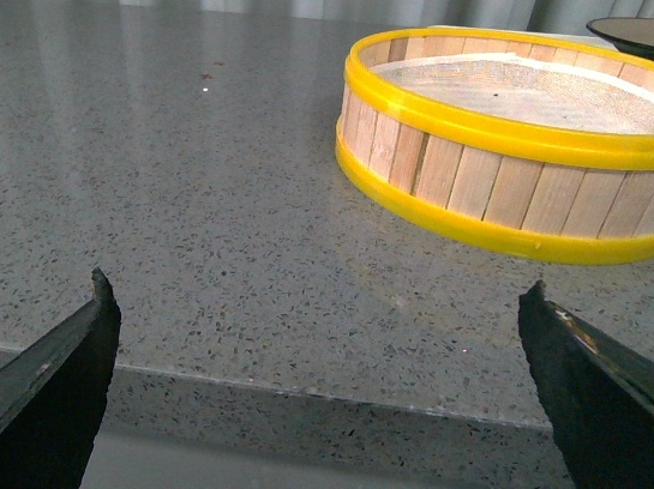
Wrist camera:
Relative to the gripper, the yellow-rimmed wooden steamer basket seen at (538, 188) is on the right.
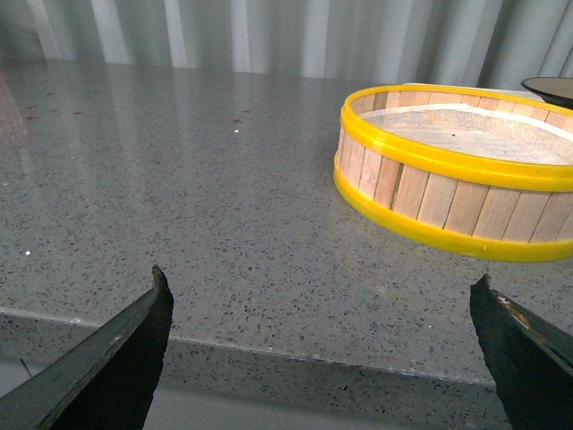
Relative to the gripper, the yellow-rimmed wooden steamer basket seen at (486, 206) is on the right.
